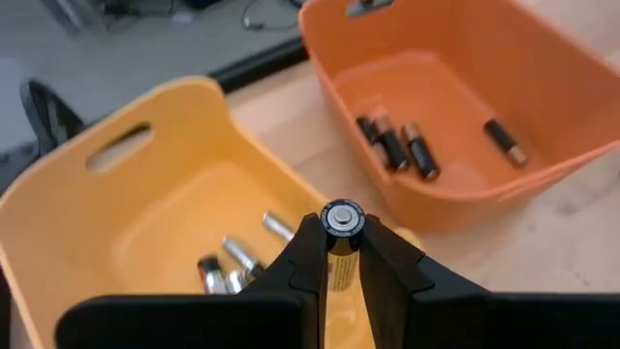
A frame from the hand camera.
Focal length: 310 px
- Any idea how far the orange bin at (455, 107) is from the spot at pixel (213, 206)?
[A] 13.6 inches
[B] 8.7 inches
- [B] 8.7 inches
- Depth of the spot at pixel (481, 171) from the viewer?
[A] 14.8 inches
[B] 3.8 inches
[C] 5.9 inches
[D] 9.4 inches
- [D] 9.4 inches
- I'm checking: the spot at pixel (283, 28) further than 50 inches from the camera?
[A] No
[B] Yes
- [B] Yes
